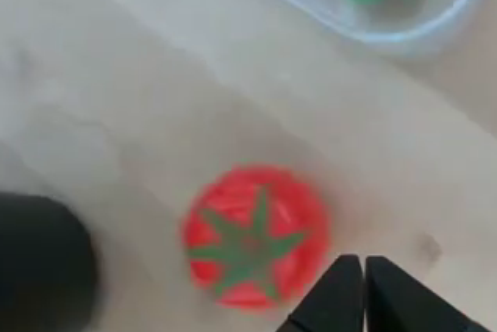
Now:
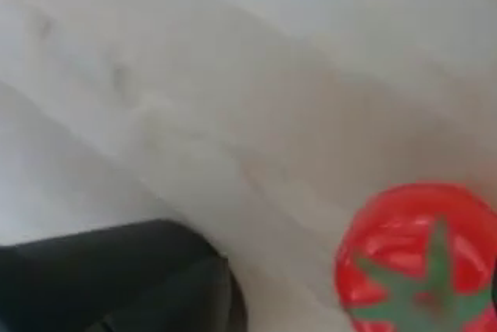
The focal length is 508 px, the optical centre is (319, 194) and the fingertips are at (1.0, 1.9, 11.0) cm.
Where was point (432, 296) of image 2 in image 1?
[255, 241]
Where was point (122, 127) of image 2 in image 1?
[19, 111]
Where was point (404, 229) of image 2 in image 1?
[240, 191]
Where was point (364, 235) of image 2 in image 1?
[211, 196]
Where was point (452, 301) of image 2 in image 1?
[269, 246]
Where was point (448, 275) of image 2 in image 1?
[268, 225]
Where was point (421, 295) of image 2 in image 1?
[246, 239]
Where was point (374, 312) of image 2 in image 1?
[209, 252]
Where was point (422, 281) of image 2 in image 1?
[248, 228]
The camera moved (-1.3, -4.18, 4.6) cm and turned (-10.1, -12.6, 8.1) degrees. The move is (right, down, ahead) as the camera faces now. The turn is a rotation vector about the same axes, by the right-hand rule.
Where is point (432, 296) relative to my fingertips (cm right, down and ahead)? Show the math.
Match in image 1: (255, 241)
Lens distortion: small
Without the rotation = (255, 241) rotated by (10.1, 12.6, -8.1) degrees = (368, 152)
Parallax in y = 152 - 296 = -144 px
Pixels from centre = 152 - 194 = -42 px
Depth = (focal length * move down - pixels from centre * move ahead) / parallax = (508 * (-4.18) - (-42) * 4.6) / (-144) = (-2123.44 - (-193.2)) / (-144) = -1930.24 / (-144) = 13.4 cm
Right of the camera = (x - centre x) * depth / focal length = (432 - 319) * 13.4 / 508 = 3.0 cm
Down from the camera = (y - centre y) * depth / focal length = (296 - 194) * 13.4 / 508 = 2.7 cm
From the fingertips = (right, down, depth) - fingertips = (3.0, 2.7, 13.4) - (1.0, 1.9, 11.0) = (2.0, 0.8, 2.4) cm
If I closed now, would that point be between the fingertips? no
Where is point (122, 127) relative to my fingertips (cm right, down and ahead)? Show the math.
Match in image 1: (19, 111)
Lens distortion: small
Without the rotation = (19, 111) rotated by (10.1, 12.6, -8.1) degrees = (133, 62)
Parallax in y = 62 - 127 = -65 px
Pixels from centre = 62 - 194 = -132 px
Depth = (focal length * move down - pixels from centre * move ahead) / parallax = (508 * (-4.18) - (-132) * 4.6) / (-65) = (-2123.44 - (-607.2)) / (-65) = -1516.24 / (-65) = 23.3 cm
Right of the camera = (x - centre x) * depth / focal length = (122 - 319) * 23.3 / 508 = -9.0 cm
Down from the camera = (y - centre y) * depth / focal length = (127 - 194) * 23.3 / 508 = -3.1 cm
From the fingertips = (right, down, depth) - fingertips = (-9.0, -3.1, 23.3) - (1.0, 1.9, 11.0) = (-10.0, -5.0, 12.3) cm
If I closed now, would that point be between the fingertips? no
